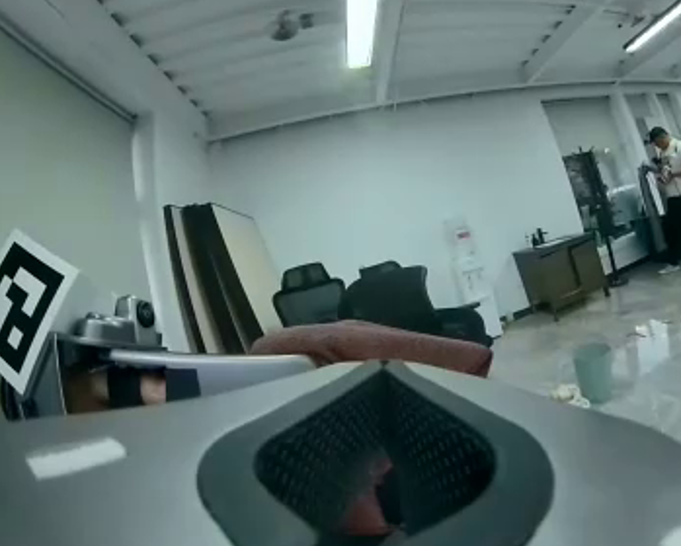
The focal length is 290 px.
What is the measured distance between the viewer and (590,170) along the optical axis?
289.1 cm

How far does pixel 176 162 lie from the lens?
2447 millimetres

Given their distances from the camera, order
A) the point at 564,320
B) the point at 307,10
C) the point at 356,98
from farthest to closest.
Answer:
the point at 356,98, the point at 564,320, the point at 307,10

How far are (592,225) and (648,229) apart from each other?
2.717ft

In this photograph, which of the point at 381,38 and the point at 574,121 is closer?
the point at 381,38

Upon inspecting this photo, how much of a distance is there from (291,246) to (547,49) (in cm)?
356.4

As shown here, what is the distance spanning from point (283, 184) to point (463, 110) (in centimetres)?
227.6

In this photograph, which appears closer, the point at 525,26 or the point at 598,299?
the point at 525,26

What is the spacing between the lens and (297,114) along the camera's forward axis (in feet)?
9.631

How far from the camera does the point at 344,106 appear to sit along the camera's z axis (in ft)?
9.470

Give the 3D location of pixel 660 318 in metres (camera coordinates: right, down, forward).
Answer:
(2.485, 0.515, 1.565)

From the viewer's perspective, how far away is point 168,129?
2336 millimetres

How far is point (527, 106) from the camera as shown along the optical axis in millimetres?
2853

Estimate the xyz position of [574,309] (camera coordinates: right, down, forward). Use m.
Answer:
(2.429, 0.487, 2.561)

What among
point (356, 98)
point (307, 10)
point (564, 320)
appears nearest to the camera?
point (307, 10)

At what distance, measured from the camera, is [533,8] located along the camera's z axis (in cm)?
161.6

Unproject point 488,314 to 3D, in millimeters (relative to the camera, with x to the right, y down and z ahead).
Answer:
(1458, 464, 2742)

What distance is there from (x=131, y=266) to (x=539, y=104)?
4.650 m

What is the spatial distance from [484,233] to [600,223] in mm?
1701

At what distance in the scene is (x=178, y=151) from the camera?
8.158ft

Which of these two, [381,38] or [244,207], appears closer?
[381,38]

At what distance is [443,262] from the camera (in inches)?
118.40

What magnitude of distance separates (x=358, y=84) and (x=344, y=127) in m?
0.502
